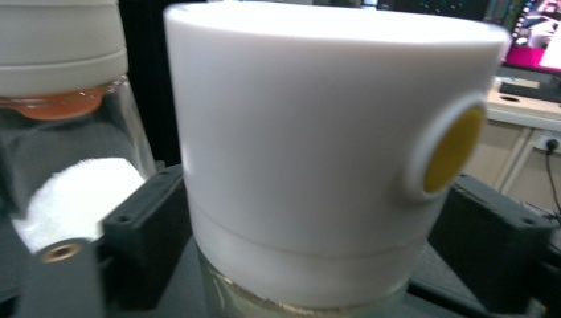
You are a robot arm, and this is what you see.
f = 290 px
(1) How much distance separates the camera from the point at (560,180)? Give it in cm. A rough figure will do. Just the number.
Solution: 126
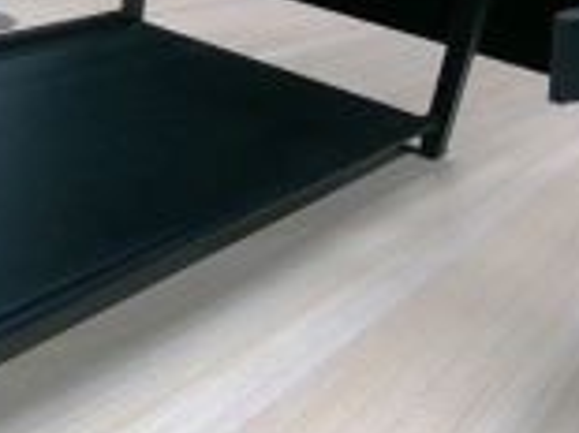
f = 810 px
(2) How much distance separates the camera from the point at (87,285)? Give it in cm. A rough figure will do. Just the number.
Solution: 22
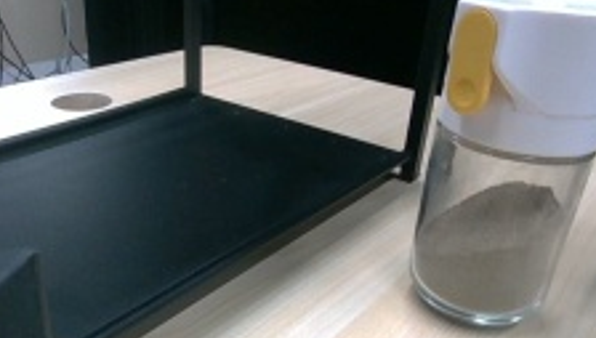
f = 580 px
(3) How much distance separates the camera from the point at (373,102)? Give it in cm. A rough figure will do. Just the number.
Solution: 54
